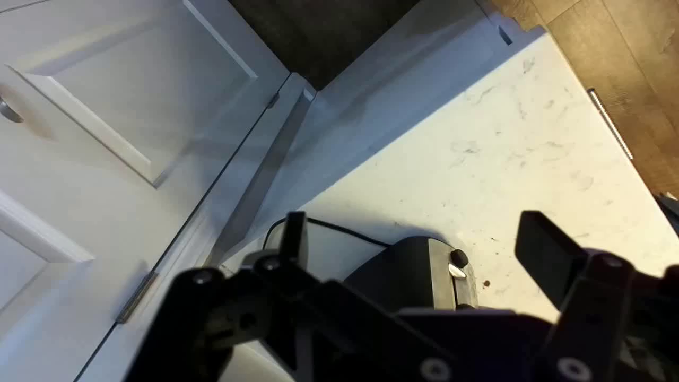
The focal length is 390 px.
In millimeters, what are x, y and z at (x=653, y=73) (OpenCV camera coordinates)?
(1081, -413, 1352)

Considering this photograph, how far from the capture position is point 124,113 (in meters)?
0.762

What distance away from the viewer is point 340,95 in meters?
1.162

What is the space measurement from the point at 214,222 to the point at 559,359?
78.2cm

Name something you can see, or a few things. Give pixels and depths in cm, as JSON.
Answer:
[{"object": "toaster", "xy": [403, 276], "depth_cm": 55.5}]

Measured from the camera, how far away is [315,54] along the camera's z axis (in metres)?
1.416

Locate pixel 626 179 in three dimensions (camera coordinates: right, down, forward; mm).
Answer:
(383, -17, 524)

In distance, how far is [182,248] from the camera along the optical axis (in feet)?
2.324

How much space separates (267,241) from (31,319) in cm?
33.2

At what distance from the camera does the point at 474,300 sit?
0.566 m

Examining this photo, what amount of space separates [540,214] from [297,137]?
109.6 centimetres

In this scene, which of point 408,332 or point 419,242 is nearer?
point 408,332

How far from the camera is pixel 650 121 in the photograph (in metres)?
1.446

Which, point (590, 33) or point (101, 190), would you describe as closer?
point (101, 190)

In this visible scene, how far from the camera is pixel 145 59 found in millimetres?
882

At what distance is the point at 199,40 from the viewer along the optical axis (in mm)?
1096

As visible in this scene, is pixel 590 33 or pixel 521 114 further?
pixel 590 33

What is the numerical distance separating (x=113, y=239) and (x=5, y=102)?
25.2 cm
